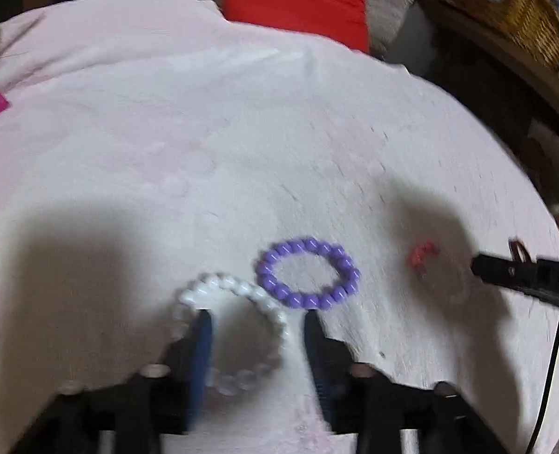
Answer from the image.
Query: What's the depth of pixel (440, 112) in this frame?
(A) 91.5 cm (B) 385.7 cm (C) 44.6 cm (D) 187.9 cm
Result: C
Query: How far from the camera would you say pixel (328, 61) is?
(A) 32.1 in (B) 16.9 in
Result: B
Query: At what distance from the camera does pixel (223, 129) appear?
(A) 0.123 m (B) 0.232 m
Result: B
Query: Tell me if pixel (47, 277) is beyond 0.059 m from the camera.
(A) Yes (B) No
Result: A
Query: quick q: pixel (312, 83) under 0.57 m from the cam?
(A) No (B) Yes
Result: B
